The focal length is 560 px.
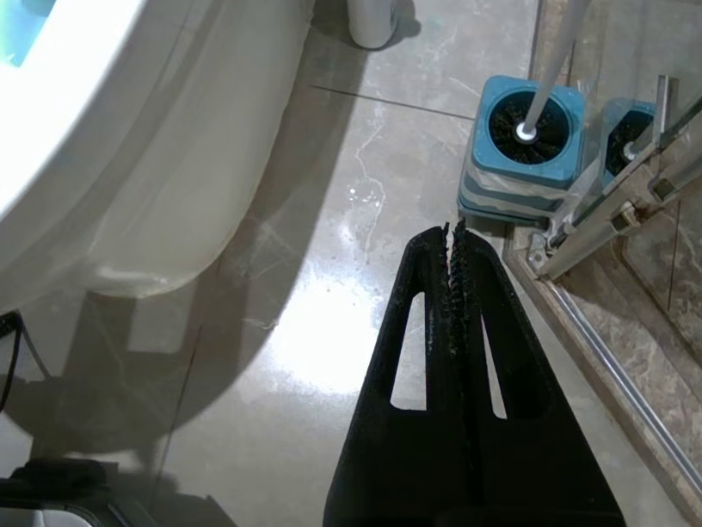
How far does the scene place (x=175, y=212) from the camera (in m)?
0.58

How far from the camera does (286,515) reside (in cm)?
61.4

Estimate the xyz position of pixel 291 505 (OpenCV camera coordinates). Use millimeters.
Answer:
(-67, 271, 617)

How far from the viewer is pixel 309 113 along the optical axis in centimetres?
72.8

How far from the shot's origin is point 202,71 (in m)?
0.46

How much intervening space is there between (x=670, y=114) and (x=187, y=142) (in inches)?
16.00

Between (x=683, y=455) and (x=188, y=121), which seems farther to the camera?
(x=683, y=455)

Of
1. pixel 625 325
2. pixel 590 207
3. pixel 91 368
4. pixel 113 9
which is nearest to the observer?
pixel 113 9

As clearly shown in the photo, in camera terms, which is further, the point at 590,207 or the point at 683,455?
the point at 683,455

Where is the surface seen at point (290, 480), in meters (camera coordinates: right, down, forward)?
(-0.068, 0.245, 0.624)

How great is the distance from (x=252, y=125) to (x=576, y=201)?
1.221 feet

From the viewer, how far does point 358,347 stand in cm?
65.7

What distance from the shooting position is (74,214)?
34.0 centimetres

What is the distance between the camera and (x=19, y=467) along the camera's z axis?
638 mm

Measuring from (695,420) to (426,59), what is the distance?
21.61 inches

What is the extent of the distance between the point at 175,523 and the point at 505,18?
76.0 centimetres

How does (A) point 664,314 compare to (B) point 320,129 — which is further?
(B) point 320,129

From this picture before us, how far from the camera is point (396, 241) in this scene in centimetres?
68.4

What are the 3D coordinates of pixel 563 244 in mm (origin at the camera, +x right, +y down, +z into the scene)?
(205, -18, 525)

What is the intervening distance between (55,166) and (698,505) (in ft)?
2.17

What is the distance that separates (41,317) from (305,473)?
0.36m

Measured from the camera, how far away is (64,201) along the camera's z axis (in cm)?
32.1

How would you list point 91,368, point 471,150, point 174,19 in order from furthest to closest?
point 91,368
point 471,150
point 174,19
